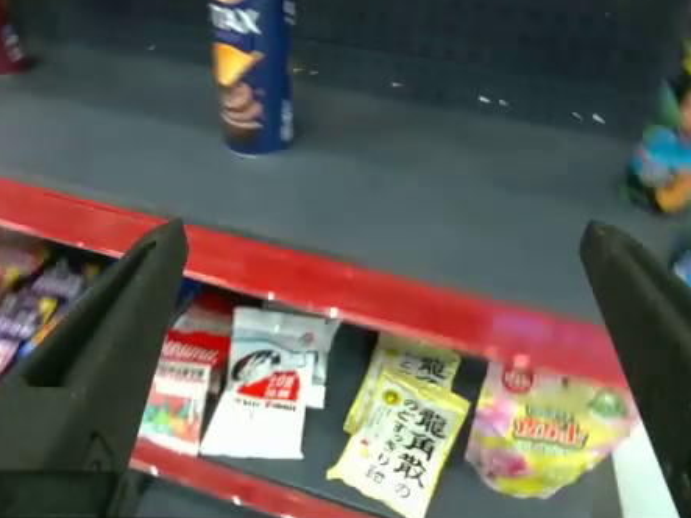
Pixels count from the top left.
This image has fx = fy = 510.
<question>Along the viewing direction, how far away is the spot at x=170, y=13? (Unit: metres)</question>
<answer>From the viewpoint of this photo, the spot at x=170, y=13 is 0.645 metres away.</answer>
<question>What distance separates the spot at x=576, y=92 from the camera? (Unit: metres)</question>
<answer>The range from the camera to the spot at x=576, y=92 is 0.547 metres.</answer>
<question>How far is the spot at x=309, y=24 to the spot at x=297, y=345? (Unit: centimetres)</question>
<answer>The estimated distance from the spot at x=297, y=345 to the spot at x=309, y=24 is 44.6 centimetres.</answer>
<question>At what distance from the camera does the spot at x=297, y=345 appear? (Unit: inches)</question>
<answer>The range from the camera to the spot at x=297, y=345 is 30.7 inches.</answer>
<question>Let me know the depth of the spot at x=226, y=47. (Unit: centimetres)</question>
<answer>From where the picture was taken, the spot at x=226, y=47 is about 41.7 centimetres away.</answer>
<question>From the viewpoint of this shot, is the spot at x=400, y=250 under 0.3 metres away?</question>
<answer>No</answer>
